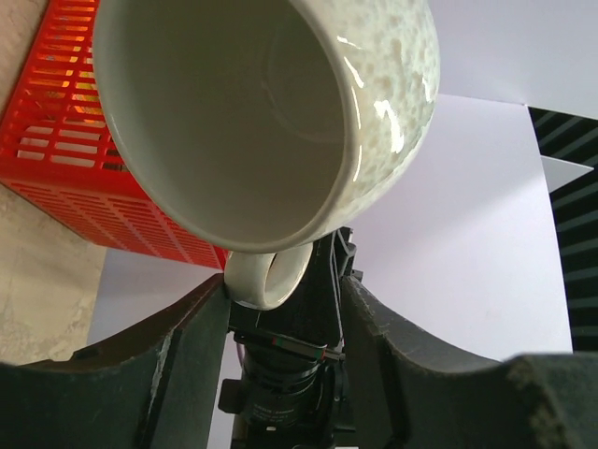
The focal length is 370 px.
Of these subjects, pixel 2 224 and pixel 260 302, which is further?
pixel 2 224

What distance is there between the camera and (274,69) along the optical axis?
5.33 inches

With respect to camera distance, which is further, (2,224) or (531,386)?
(2,224)

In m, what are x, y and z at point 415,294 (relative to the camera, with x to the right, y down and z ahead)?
(0.219, 0.132, 0.721)

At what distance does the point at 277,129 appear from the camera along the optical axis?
0.139 meters

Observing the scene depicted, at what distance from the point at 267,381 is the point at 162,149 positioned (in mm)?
185

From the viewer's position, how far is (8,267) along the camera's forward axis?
0.401 metres

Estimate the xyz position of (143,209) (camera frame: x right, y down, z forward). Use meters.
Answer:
(-0.169, -0.019, 0.379)

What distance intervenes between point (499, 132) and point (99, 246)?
0.880 metres

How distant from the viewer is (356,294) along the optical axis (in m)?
0.127

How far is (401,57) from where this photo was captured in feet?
0.279

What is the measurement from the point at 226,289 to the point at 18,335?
43.7cm

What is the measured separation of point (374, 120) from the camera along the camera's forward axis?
0.268ft

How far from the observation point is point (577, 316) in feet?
6.599

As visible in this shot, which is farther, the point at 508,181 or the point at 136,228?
the point at 508,181

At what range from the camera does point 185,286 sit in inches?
27.00

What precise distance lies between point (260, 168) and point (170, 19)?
5.3 cm
